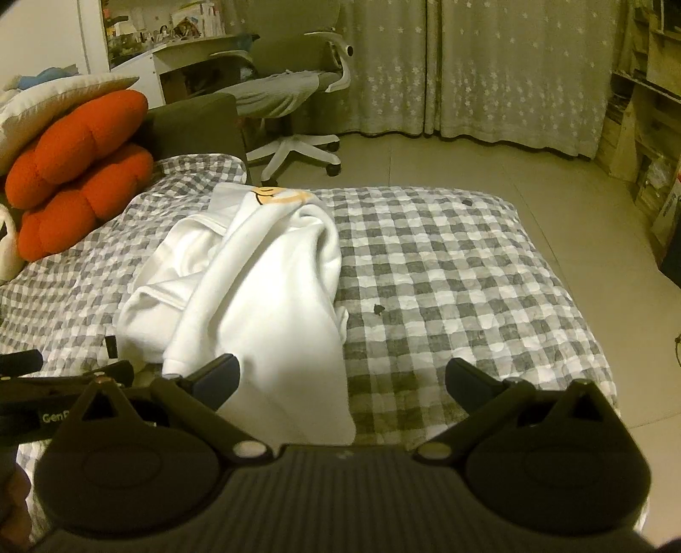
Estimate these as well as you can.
Depth estimate for the office chair at (294, 94), please. [cm] Roughly is fine.
98
Any idea how far the checked cover at (460, 280) is from the office chair at (294, 94)? [cm] Roughly is fine.
102
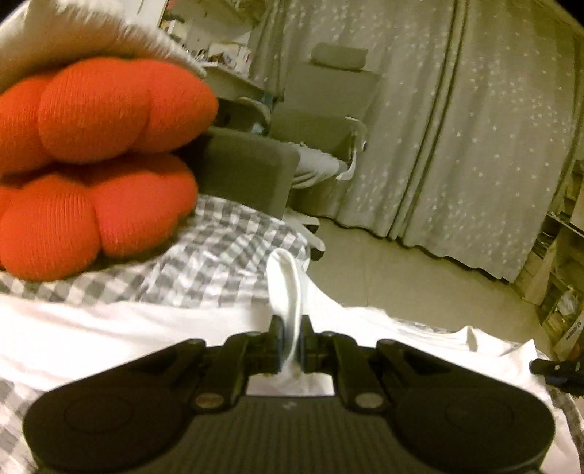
Depth estimate for the spot at (87, 111), please. [cm] Roughly is fine.
17
Any idea how far the white garment at (153, 328) is from the spot at (438, 81)? [cm] Roughly is fine.
181
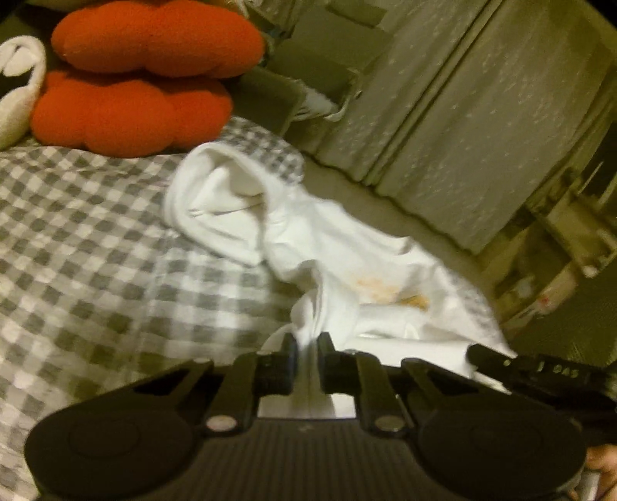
Depth estimate for the bed cover at (96, 239), please. [cm] Roughly is fine.
21
Any idea how far the bed cover at (96, 239) is from the spot at (213, 348)? [cm] Roughly is fine.
15
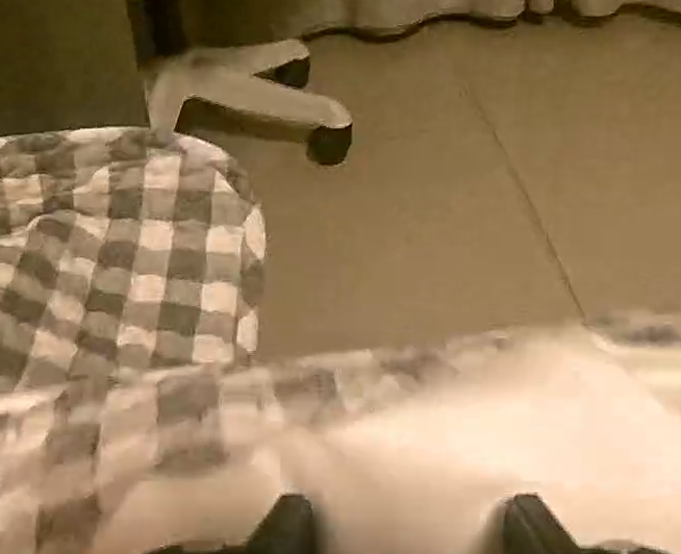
Depth estimate for the checkered cover at (19, 265), please. [cm] Roughly is fine.
29
Any idea how far the checkered cover at (19, 265) is from the spot at (413, 196)? [cm] Roughly is fine.
78
